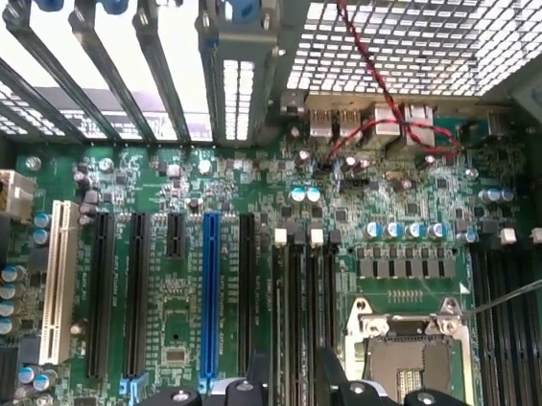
1. What's the depth to the spot at pixel <488, 368>?
Around 22.2 centimetres
2. Which sits further from the lens, the spot at pixel <263, 34> or the processor socket at <408, 350>?
The processor socket at <408, 350>
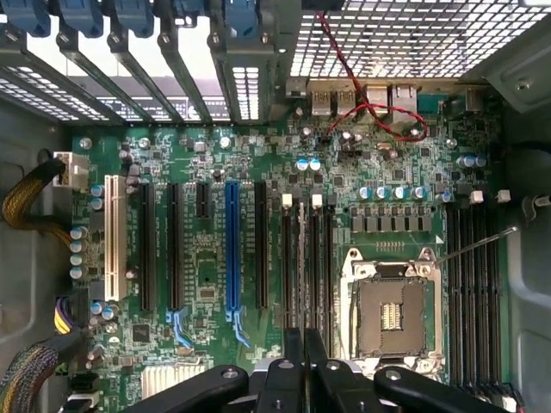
3. What's the depth to the spot at pixel <541, 299>?
Around 23.0 centimetres
4. Which sits further from the lens, the bare processor socket at <392, 310> or the spot at pixel <353, 391>?
The bare processor socket at <392, 310>
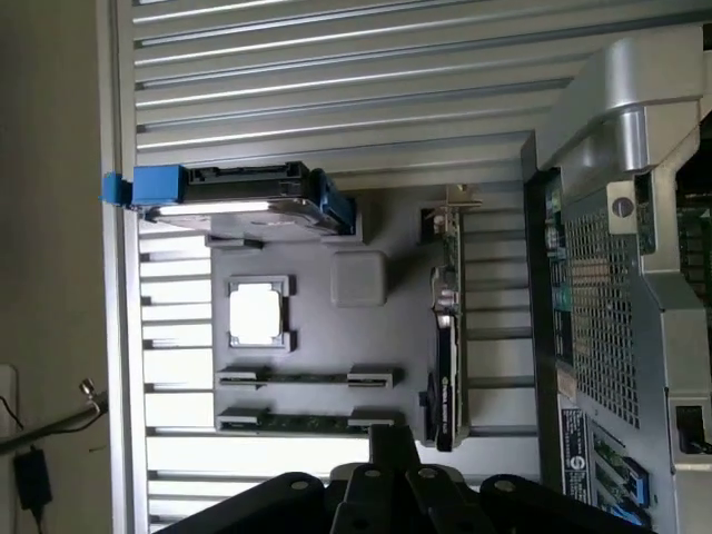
5. What's the depth to the spot at pixel <190, 349>?
Around 39.5 centimetres
6. Which sits further from the lens, the ram at <309, 379> or the spot at pixel <86, 461>?
The spot at pixel <86, 461>
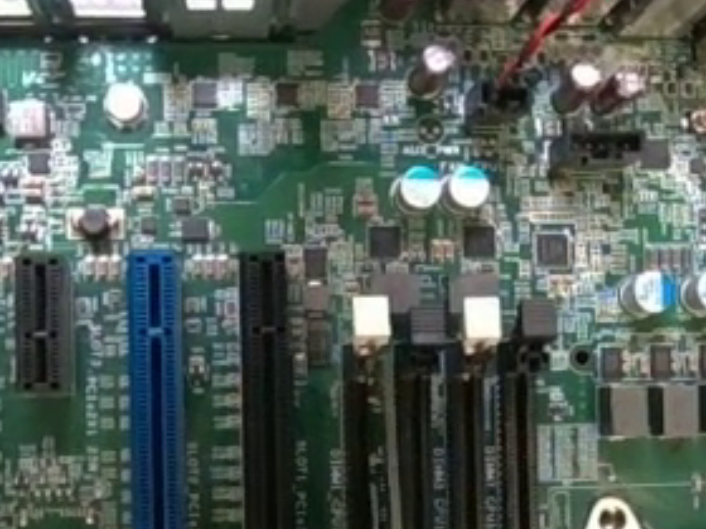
7. What's the depth to the spot at pixel <311, 293>?
Around 19.3 centimetres
